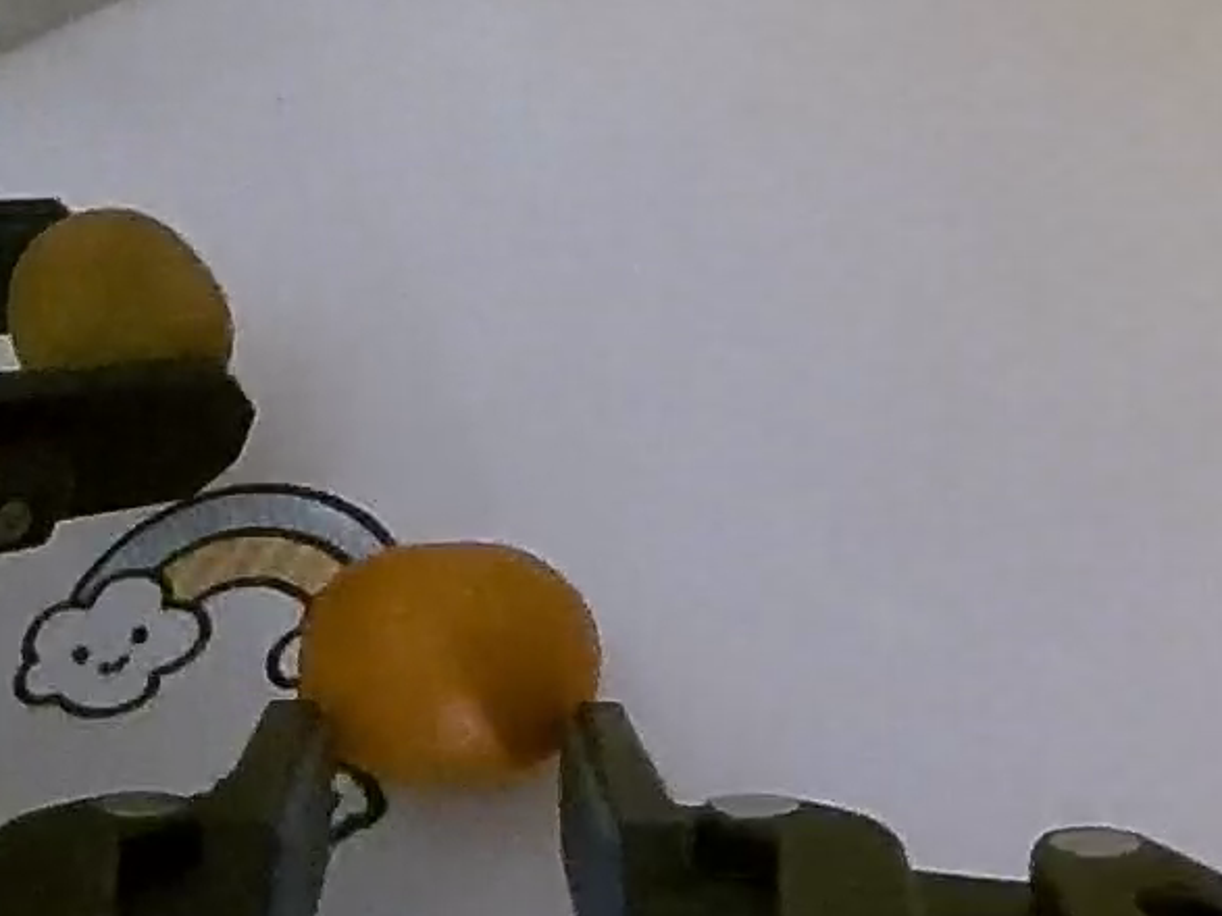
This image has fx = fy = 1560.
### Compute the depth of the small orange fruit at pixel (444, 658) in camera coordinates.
That's 0.143 meters.

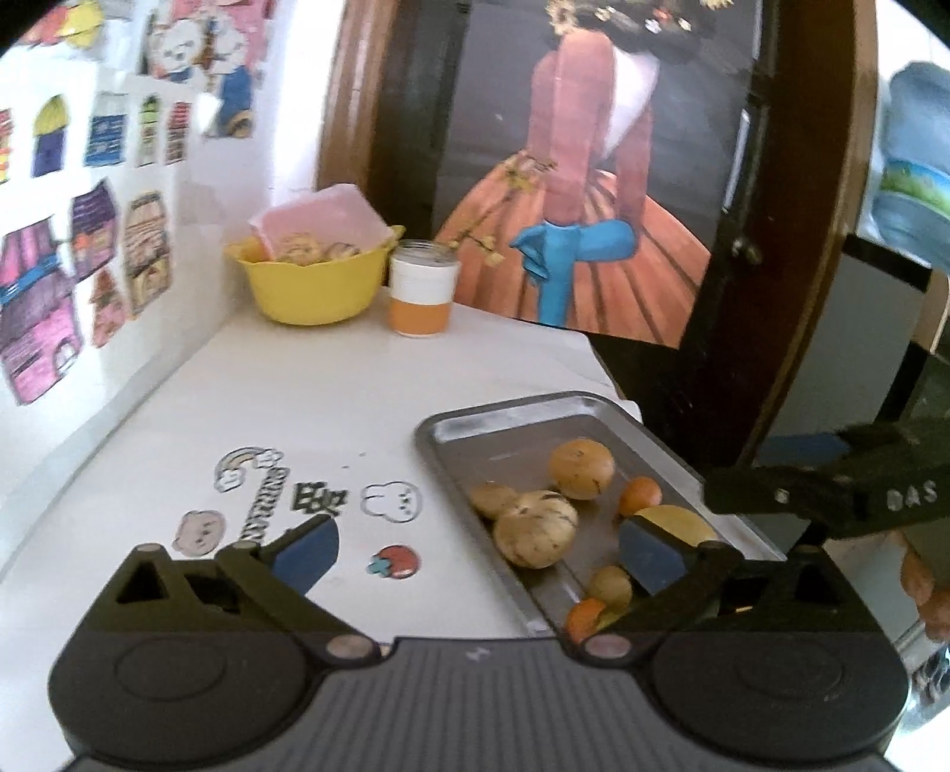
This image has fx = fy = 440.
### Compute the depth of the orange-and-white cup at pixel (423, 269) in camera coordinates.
That's 0.483 meters.

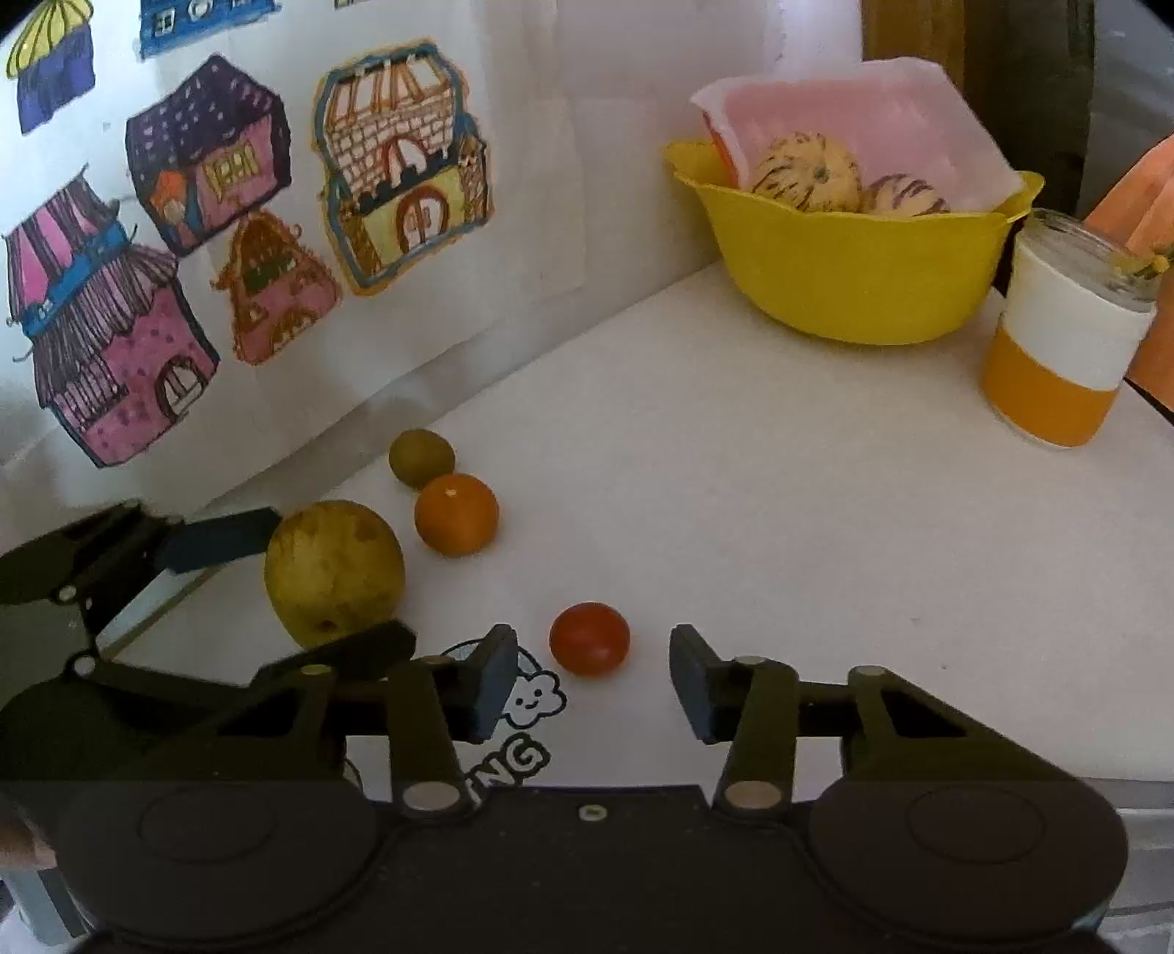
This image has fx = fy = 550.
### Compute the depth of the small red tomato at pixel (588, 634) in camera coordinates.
That's 0.167 meters.

